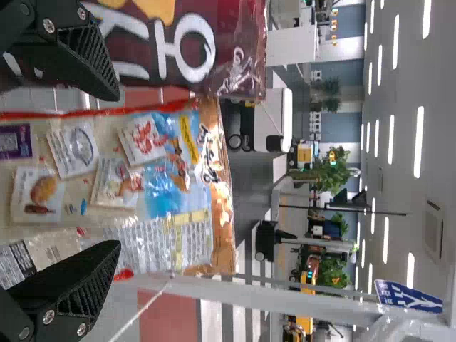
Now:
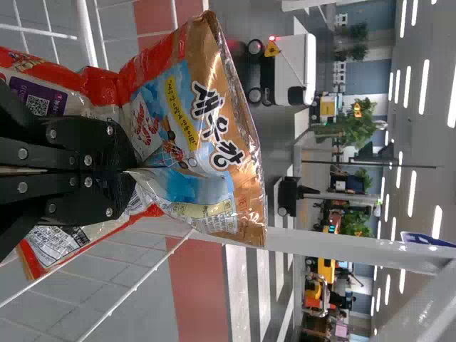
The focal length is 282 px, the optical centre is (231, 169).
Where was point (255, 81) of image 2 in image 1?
[235, 128]
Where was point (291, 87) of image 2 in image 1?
[269, 135]
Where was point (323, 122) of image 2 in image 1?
[300, 168]
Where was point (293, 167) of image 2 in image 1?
[271, 211]
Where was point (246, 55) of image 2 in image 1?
[228, 104]
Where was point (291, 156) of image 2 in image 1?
[269, 200]
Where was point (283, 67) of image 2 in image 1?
[262, 116]
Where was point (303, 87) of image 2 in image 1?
[281, 136]
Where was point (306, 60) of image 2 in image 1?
[283, 112]
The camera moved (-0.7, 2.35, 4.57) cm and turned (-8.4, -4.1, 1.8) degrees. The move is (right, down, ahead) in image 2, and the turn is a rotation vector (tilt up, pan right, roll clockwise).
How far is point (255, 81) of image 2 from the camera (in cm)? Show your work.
Same point in image 1: (235, 128)
Lens distortion: small
With the camera's turn undone = (235, 128) rotated by (8.4, 4.1, -1.8) degrees = (254, 84)
Disparity in y = 84 - 81 = 3 px, too small to triangulate
Depth: about 348.8 cm
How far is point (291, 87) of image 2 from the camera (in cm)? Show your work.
Same point in image 1: (269, 135)
Lens distortion: small
With the camera's turn undone = (269, 135) rotated by (8.4, 4.1, -1.8) degrees = (289, 90)
Disparity in y = 90 - 87 = 3 px, too small to triangulate
Depth: about 301.7 cm
